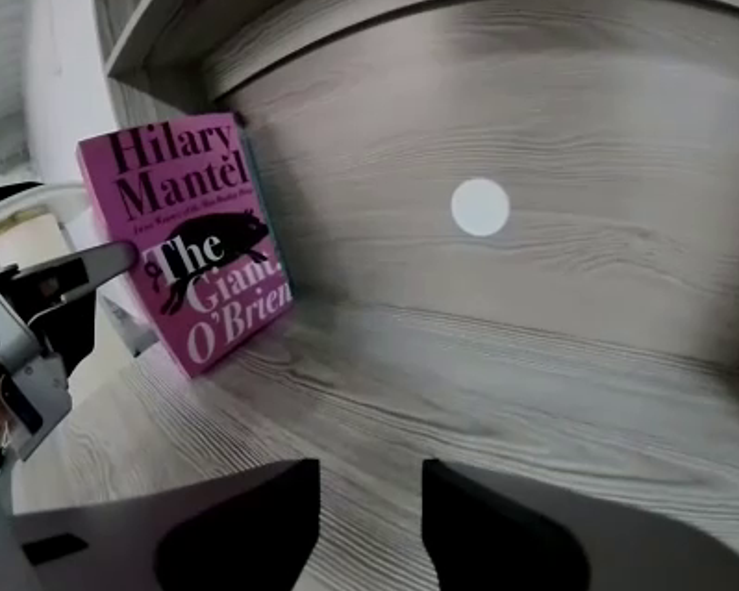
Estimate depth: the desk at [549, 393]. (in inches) ~7.0 inches
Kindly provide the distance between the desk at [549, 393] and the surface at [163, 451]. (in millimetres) ~305 millimetres
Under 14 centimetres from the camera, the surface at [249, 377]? no
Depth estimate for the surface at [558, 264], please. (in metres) ~0.207 metres
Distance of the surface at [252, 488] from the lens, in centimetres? ~6.2 centimetres
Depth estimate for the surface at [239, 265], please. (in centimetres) ~30.0 centimetres
